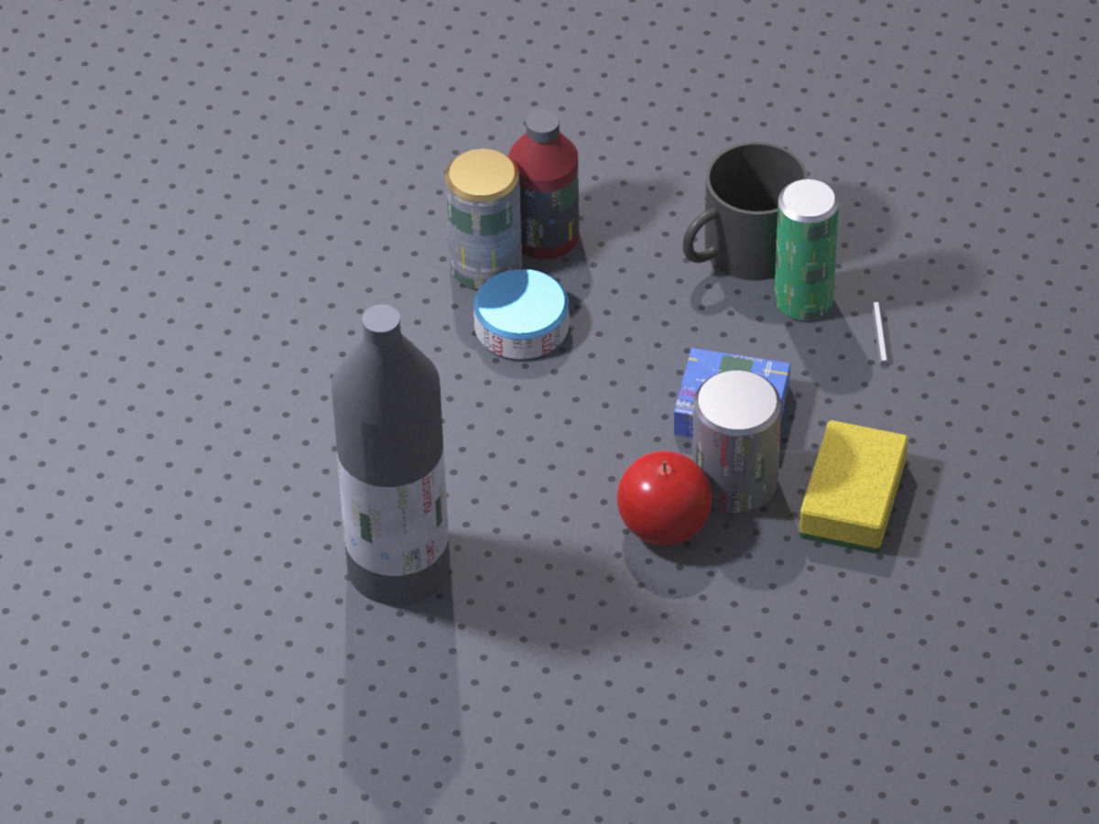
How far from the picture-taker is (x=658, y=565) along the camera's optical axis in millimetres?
3335

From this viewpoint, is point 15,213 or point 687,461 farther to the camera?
point 15,213

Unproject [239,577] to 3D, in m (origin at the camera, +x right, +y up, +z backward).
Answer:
(-0.264, -0.141, -3.334)

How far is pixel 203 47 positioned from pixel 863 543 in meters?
0.87

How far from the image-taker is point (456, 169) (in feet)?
11.42

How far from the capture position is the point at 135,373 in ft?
11.45

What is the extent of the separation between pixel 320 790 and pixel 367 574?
0.20m

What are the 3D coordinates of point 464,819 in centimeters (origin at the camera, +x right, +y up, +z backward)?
(-6.8, -33.0, -316.4)

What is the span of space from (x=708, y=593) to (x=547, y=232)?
1.366ft

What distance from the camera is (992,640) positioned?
3.28 meters

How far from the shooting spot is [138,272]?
3572 millimetres

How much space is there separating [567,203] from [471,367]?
6.95 inches

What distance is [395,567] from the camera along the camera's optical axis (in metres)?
3.27

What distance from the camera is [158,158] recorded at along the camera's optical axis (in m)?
3.67

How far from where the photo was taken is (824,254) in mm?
3455

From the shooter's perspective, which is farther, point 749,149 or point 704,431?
point 749,149
